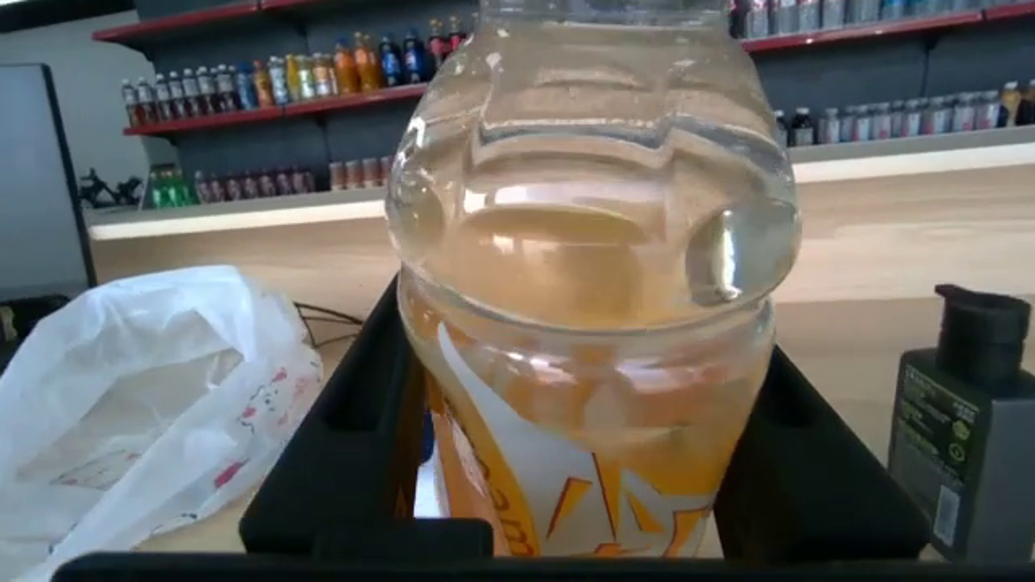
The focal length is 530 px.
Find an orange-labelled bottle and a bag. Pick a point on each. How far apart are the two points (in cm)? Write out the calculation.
Orange-labelled bottle: at (346, 71), depth ≈ 203.7 cm
Bag: at (159, 382), depth ≈ 58.0 cm
Difference across the image ≈ 98.9 cm
Depth difference = 203.7 − 58.0 = 145.7 cm
Total distance = √(difference across the image² + depth difference²) = √(98.9² + 145.7²) = 176.1 cm
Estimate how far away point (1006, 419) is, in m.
0.250
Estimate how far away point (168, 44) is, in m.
2.183
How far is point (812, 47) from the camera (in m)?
1.816
